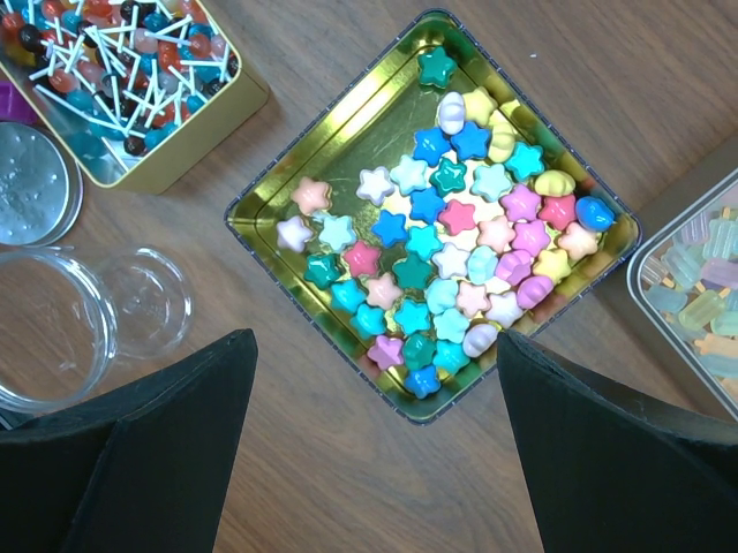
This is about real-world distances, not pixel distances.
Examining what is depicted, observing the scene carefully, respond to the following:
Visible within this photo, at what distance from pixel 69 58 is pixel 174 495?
0.311m

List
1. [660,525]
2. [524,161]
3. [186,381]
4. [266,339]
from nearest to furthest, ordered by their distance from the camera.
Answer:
[660,525], [186,381], [524,161], [266,339]

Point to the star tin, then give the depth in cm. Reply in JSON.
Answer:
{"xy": [271, 184], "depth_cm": 27.1}

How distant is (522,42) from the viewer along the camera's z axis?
284 millimetres

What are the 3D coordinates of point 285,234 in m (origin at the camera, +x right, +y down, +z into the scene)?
(-0.060, -0.032, 0.291)

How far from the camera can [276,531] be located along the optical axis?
335 mm

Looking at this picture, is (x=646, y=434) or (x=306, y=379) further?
(x=306, y=379)

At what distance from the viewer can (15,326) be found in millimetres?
332

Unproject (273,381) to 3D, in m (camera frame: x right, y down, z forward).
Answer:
(-0.074, 0.070, 0.322)

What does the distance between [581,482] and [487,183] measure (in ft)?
0.702

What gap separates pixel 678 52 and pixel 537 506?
0.974 ft

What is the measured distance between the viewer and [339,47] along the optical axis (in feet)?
0.962

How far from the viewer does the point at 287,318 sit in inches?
12.44

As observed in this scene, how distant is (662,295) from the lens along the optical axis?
0.933 ft

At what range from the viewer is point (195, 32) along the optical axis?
0.279m

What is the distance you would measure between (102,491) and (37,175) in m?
0.324

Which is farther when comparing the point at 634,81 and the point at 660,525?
the point at 634,81

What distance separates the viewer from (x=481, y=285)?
28.5 cm
